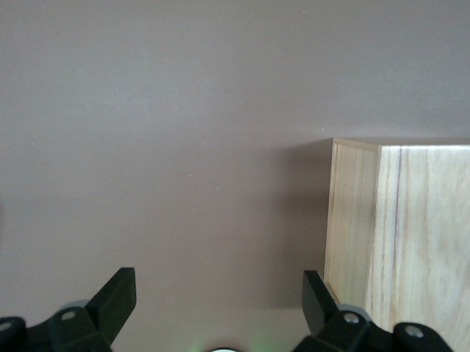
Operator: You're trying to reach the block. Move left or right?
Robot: Right
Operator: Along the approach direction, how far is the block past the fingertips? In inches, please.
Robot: Around 10.4 inches
